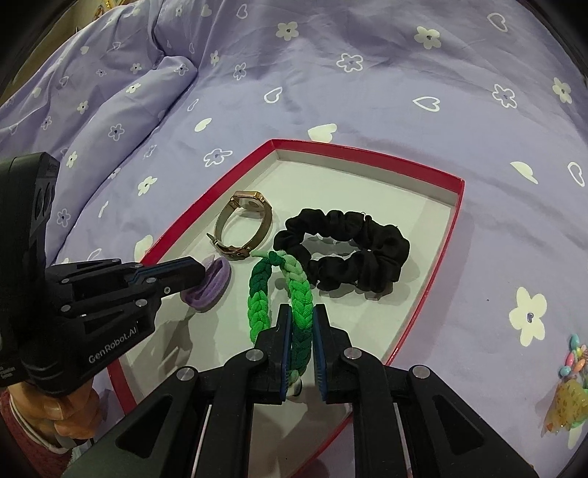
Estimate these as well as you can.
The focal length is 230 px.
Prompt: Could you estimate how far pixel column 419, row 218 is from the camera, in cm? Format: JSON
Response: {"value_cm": 15.5}

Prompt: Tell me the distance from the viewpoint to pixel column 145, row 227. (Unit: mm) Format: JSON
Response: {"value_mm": 242}

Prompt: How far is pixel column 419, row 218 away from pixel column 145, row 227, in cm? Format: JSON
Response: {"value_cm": 30.2}

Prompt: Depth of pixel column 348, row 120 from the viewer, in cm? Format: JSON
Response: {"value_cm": 24.1}

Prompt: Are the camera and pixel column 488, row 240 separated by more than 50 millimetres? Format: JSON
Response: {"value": true}

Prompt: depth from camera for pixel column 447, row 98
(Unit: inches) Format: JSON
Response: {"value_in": 7.6}

